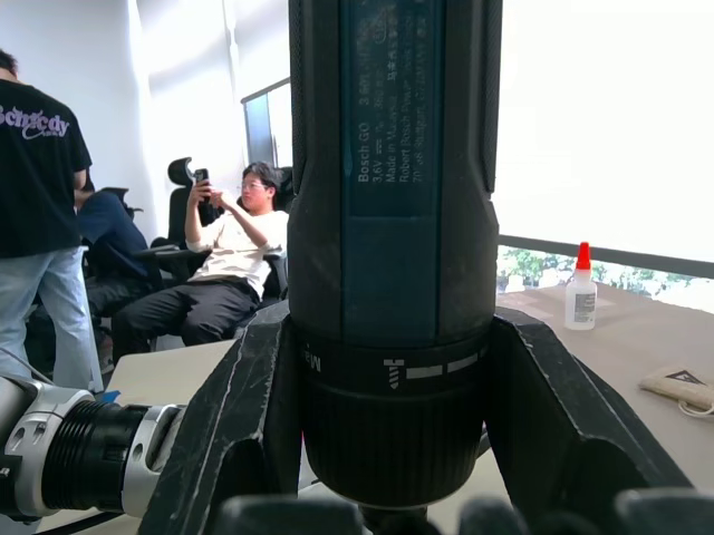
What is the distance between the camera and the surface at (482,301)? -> 7.3 centimeters
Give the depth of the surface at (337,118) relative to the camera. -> 6.6 centimeters
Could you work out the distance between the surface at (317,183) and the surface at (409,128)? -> 1.6 centimeters
